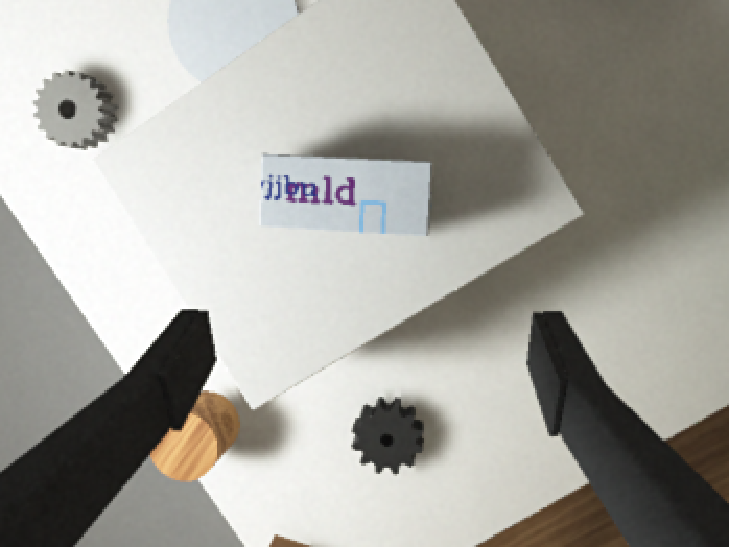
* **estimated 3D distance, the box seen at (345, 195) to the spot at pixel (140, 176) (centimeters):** 12.2
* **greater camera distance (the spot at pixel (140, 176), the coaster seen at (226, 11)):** coaster seen at (226, 11)
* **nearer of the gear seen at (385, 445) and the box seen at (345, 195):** box
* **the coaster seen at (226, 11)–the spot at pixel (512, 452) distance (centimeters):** 37.0
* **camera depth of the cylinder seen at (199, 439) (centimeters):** 37.7
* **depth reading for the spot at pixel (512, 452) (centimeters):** 38.9
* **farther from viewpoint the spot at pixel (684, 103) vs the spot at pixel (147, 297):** spot at pixel (147, 297)
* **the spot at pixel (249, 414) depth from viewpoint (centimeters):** 41.4
